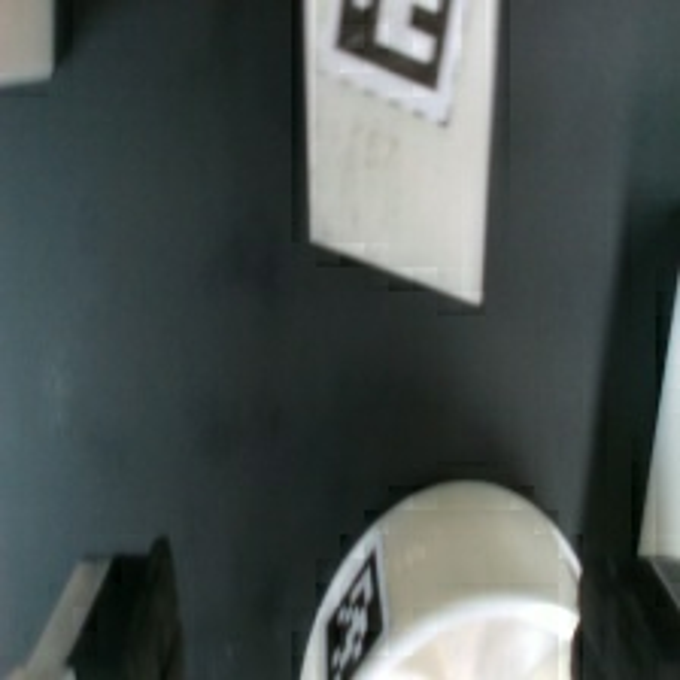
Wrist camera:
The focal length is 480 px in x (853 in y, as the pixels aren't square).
**i need the depth for point (x=34, y=426)**
Approx. 13.4 cm

**which one closer to camera, point (x=417, y=380) or point (x=320, y=168)?**
Point (x=320, y=168)

**So how far is point (x=487, y=635) from point (x=295, y=31)?**
Approx. 11.2 cm

**what is the distance from camera to point (x=487, y=635) minus the distance to point (x=295, y=31)**
Approx. 2.6 cm

